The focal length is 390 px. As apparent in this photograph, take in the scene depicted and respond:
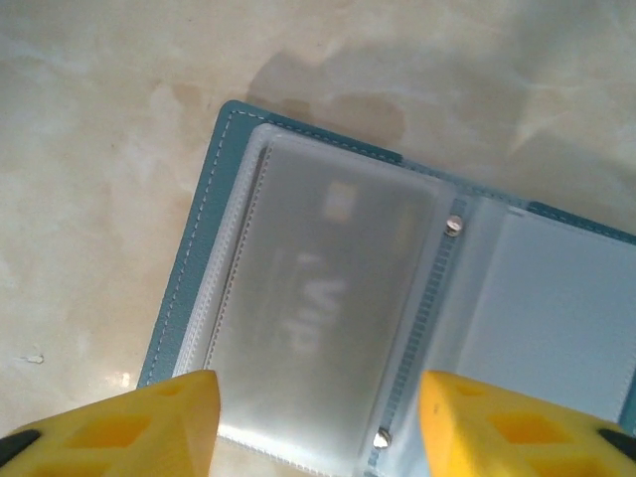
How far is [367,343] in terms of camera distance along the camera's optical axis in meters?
0.12

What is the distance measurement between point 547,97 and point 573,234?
0.147 ft

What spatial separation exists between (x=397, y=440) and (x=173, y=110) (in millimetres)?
127

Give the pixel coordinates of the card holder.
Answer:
(194,248)

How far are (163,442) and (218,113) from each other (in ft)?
0.33

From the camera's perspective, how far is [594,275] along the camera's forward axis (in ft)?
0.40

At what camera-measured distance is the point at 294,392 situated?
11.9 cm

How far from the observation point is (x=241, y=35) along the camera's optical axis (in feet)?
0.41

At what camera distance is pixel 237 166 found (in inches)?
4.82

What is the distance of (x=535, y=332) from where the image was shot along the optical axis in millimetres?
120

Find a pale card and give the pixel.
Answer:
(318, 298)

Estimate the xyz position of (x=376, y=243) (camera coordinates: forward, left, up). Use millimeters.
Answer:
(117, -17, 0)

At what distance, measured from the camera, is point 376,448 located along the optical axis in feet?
0.39

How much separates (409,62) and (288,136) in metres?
0.05

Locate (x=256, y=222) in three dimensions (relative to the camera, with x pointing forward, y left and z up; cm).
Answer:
(11.9, 1.9, 0.6)

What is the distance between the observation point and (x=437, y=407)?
3.23 inches
